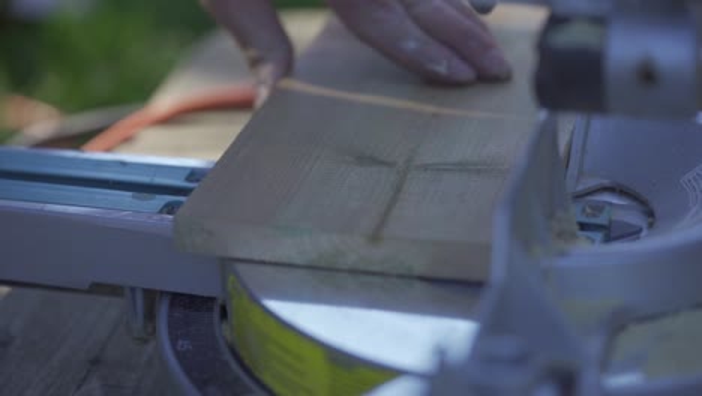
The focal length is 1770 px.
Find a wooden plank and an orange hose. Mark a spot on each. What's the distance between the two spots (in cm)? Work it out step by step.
Wooden plank: at (371, 165), depth ≈ 75.9 cm
Orange hose: at (168, 114), depth ≈ 107.5 cm
Gap across the image ≈ 12.5 cm
Depth gap = 107.5 - 75.9 = 31.6 cm
Straight-line distance = √(gap across the image² + depth gap²) = √(12.5² + 31.6²) = 34.0 cm
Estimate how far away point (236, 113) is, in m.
1.095
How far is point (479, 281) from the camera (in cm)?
69.0
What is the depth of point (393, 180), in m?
0.744
